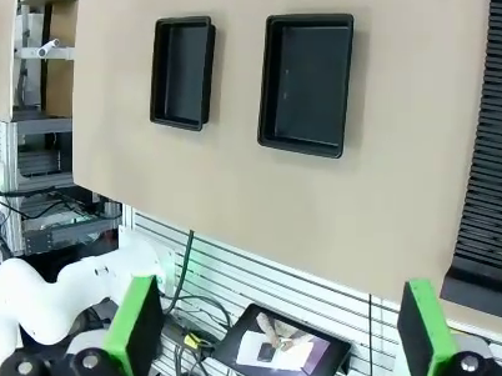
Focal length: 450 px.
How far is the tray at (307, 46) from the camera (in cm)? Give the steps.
Actual size ≈ 18.8 cm
Edges: (300, 151), (310, 15)
Size in pixels = √((310 - 300)² + (151 - 15)²) = 136 px
Depth = focal length · actual size / size in pixels = 450 · 18.8 / 136 = 62.2 cm
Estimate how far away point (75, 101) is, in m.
1.026
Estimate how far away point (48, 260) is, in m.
2.470
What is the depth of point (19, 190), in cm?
179.4
